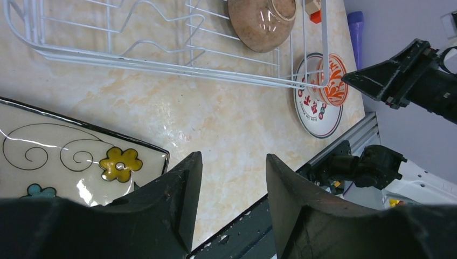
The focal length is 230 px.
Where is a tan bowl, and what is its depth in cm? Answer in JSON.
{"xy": [262, 18], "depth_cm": 35.8}
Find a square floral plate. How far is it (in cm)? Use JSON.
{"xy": [70, 160], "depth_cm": 26.2}
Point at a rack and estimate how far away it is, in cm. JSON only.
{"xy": [202, 51], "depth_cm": 38.1}
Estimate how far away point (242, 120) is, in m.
0.43
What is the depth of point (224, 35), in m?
0.39
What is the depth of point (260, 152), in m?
0.46
